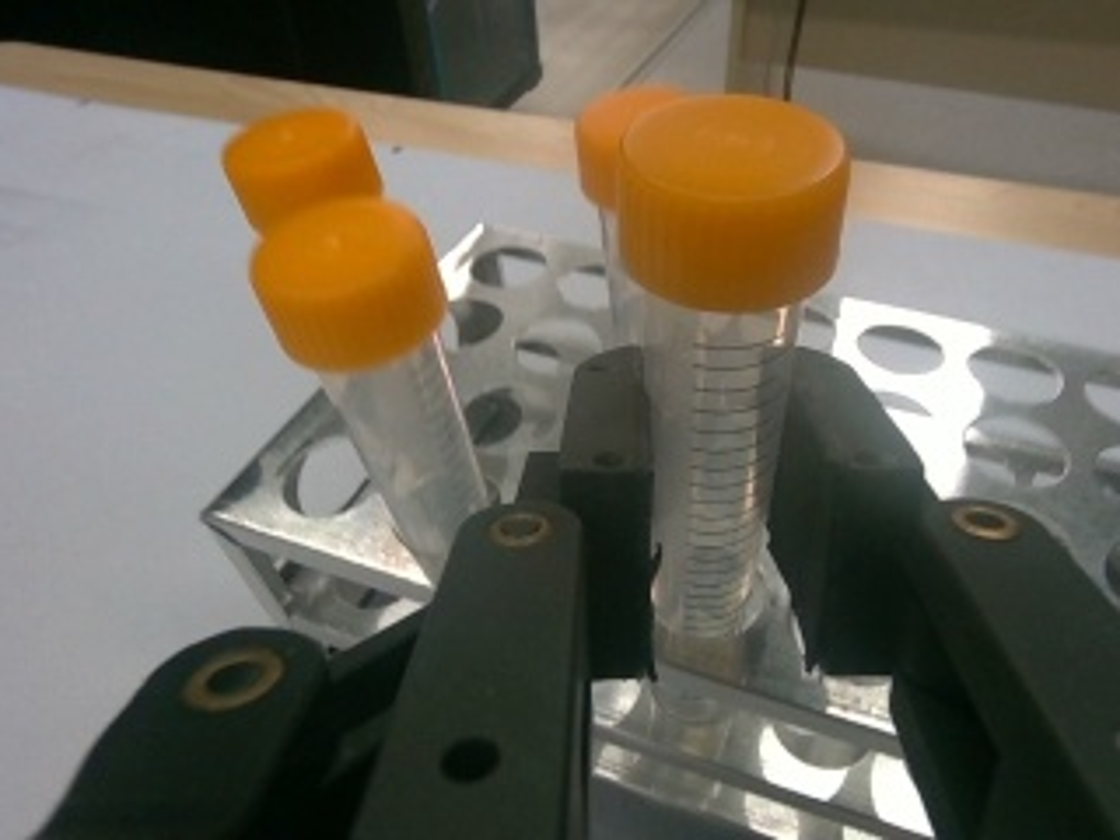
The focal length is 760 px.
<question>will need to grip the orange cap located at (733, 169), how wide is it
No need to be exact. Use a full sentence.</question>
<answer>The width of the orange cap located at (733, 169) is 18 mm.</answer>
